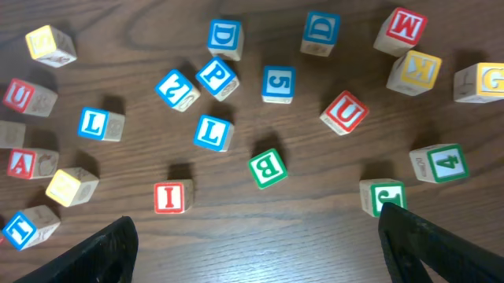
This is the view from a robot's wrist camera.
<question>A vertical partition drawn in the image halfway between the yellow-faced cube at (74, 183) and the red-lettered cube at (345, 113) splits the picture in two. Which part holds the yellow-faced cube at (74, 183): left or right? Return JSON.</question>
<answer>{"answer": "left"}</answer>
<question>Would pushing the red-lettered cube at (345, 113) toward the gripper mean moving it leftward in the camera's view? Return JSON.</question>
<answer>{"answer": "yes"}</answer>
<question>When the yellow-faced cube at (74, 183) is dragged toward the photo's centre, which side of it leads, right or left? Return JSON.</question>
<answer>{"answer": "right"}</answer>
